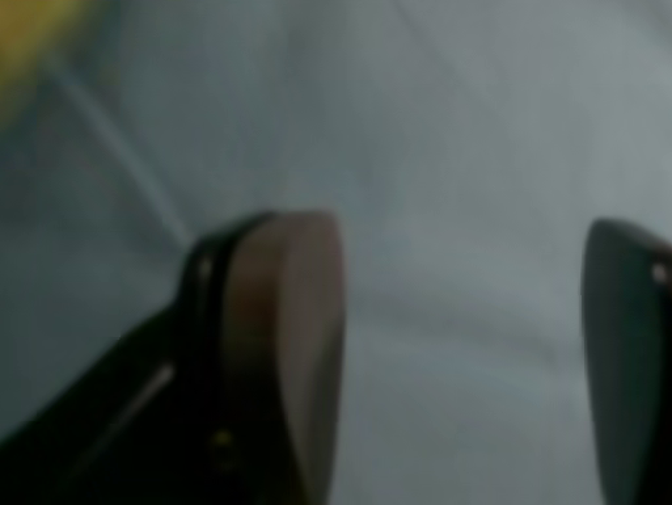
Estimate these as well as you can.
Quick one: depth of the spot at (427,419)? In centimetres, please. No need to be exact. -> 24 centimetres
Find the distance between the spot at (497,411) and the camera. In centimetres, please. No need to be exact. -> 25 centimetres
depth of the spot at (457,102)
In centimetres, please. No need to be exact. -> 28 centimetres
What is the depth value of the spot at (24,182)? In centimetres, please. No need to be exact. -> 23 centimetres
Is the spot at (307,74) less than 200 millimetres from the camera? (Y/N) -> N
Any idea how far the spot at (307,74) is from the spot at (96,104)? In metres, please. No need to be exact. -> 0.07 metres
